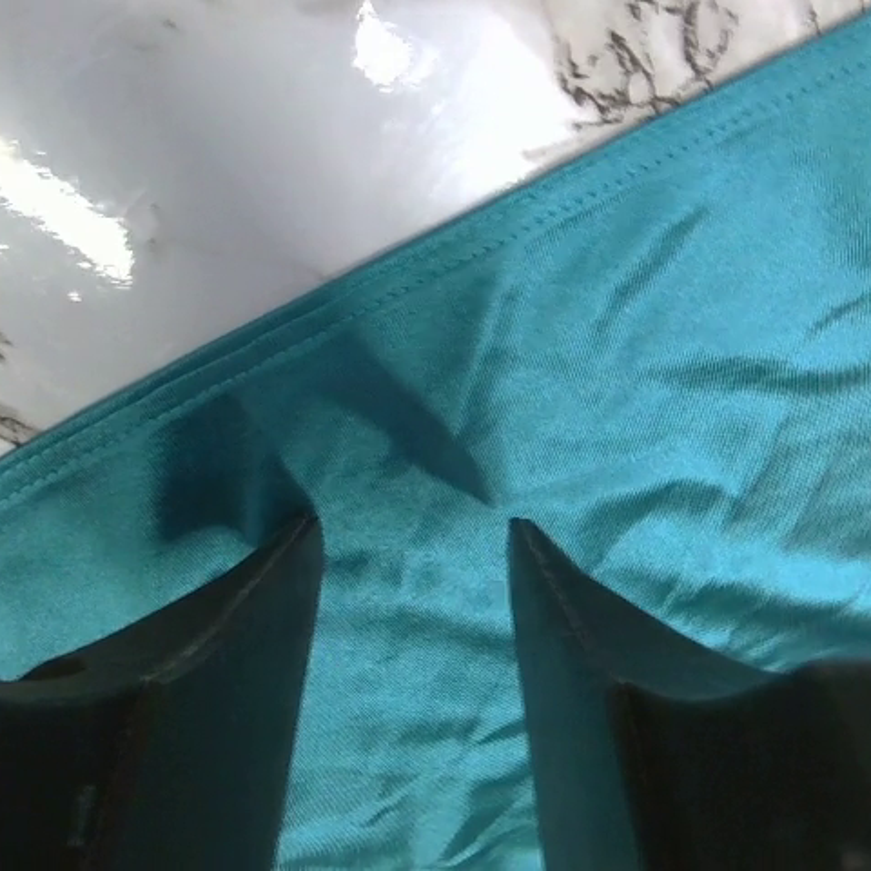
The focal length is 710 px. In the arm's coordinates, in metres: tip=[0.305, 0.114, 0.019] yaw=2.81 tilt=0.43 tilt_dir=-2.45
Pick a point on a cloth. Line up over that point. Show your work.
Cloth: pixel (717, 352)
Spot straight below the gripper: (404, 511)
Gap right in the image ≈ 0.069 m
Gap up in the image ≈ 0.032 m
Image right, in the arm's axes = (cos(yaw), sin(yaw)) = (cos(2.81), sin(2.81)) = (-0.946, 0.326)
Image up, in the arm's axes = (-sin(yaw), cos(yaw)) = (-0.326, -0.946)
Move = gap right × image right + gap up × image up = 0.069 × (-0.946, 0.326) + 0.032 × (-0.326, -0.946) = (-0.076, -0.008) m
New position = tip + move = (0.305, 0.114) + (-0.076, -0.008) = (0.229, 0.106) m
Distance to move = √((-0.076)² + (-0.008)²) = 0.076 m
Already lined up (within 0.02 m)? 0.076 ≥ 0.02, so no
